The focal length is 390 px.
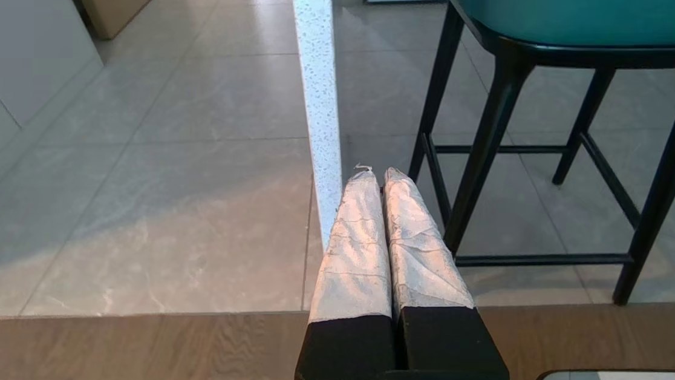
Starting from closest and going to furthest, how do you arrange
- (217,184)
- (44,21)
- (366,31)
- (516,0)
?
1. (516,0)
2. (217,184)
3. (44,21)
4. (366,31)

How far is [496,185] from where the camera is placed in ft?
3.548

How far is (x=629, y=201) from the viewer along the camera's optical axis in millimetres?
758

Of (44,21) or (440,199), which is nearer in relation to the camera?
(440,199)

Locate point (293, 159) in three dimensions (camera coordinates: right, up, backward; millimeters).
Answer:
(-130, 91, -1203)

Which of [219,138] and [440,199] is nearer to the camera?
[440,199]

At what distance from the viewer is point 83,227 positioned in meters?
1.036

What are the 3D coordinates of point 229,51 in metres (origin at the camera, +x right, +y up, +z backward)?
(-0.469, 0.602, -1.750)

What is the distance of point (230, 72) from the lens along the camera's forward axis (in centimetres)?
161.4

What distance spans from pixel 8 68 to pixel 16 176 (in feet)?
1.114

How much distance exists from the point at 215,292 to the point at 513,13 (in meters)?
0.768

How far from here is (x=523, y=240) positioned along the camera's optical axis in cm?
94.0

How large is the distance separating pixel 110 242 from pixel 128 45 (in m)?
1.223

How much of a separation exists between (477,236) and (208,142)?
865 millimetres

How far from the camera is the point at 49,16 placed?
1409 mm

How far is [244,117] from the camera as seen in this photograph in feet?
4.499

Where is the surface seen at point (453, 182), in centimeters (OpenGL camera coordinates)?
(32.7, 2.0, -110.2)

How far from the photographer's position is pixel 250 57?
5.590 ft

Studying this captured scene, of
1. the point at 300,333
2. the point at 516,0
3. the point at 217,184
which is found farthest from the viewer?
the point at 217,184

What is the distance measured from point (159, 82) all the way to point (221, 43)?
0.380 m

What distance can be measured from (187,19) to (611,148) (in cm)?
194.4

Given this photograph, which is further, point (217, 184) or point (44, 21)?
point (44, 21)

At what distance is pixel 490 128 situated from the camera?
1.870 ft
